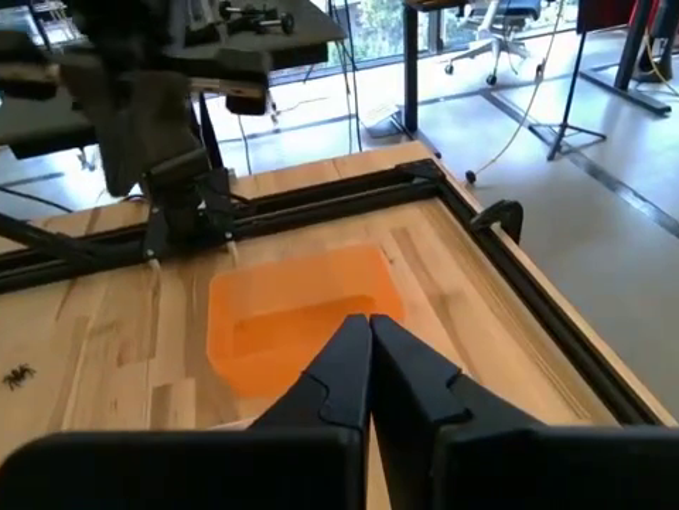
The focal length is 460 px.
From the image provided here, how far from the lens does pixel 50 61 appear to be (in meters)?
0.29

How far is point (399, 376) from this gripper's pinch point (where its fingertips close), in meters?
0.03

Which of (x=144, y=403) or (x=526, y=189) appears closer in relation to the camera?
(x=144, y=403)

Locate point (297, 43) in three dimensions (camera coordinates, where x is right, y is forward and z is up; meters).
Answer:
(-0.086, 0.932, 0.431)

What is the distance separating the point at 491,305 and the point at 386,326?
447mm

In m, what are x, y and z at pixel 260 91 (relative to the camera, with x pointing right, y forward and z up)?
(-0.055, 0.320, 0.114)

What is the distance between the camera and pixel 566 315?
47.3 cm

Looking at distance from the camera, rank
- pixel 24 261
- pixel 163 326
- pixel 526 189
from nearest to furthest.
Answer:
pixel 163 326
pixel 24 261
pixel 526 189

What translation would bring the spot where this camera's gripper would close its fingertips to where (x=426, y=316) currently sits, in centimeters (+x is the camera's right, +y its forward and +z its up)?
(8.7, 40.0, -4.9)

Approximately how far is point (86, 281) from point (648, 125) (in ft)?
9.82

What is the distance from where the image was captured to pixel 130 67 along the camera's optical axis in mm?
290

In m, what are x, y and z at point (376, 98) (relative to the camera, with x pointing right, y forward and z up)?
(0.252, 3.122, 1.059)

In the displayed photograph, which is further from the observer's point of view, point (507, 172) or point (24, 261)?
point (507, 172)

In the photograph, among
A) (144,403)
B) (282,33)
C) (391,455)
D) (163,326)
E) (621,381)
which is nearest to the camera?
(391,455)

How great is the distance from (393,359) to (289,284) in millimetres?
447

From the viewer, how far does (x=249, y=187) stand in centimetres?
75.4

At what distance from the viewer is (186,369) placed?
484mm

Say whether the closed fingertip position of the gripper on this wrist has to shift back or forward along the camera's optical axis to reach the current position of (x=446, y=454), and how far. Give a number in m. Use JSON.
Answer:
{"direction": "back", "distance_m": 0.054}

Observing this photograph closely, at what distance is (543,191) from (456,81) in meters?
1.48

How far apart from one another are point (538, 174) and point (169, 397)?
2274 mm

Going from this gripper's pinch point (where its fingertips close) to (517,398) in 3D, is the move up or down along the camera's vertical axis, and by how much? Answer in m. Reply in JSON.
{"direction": "down", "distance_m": 0.112}

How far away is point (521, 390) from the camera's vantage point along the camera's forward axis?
42.8 cm

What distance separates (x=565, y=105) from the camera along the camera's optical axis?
2.78 metres

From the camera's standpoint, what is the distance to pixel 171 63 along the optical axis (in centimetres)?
29.7

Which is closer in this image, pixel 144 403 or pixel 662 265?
pixel 144 403

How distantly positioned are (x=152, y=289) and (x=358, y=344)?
1.835ft

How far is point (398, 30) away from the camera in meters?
3.31
